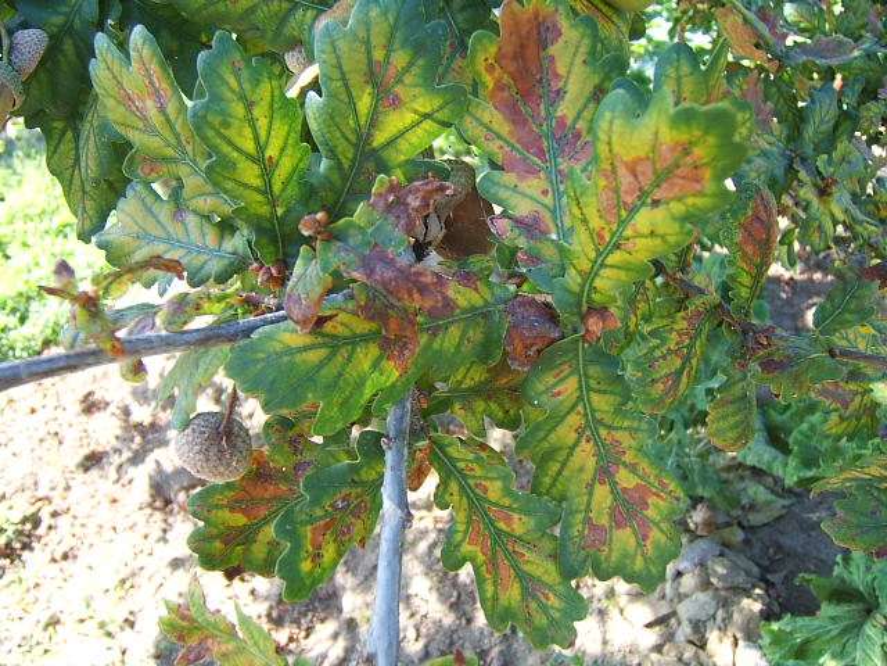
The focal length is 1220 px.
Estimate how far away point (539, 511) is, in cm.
27.8
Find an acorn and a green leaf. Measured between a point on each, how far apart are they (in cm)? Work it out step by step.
Acorn: pixel (215, 447), depth ≈ 30.3 cm
Green leaf: pixel (600, 466), depth ≈ 26.7 cm
Gap in the image plane ≈ 9.1 cm
Depth gap = 30.3 - 26.7 = 3.6 cm
Total distance = sqrt(gap in the image plane^2 + depth gap^2) = sqrt(9.1^2 + 3.6^2) = 9.8 cm
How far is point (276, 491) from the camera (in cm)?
31.2
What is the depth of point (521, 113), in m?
0.266
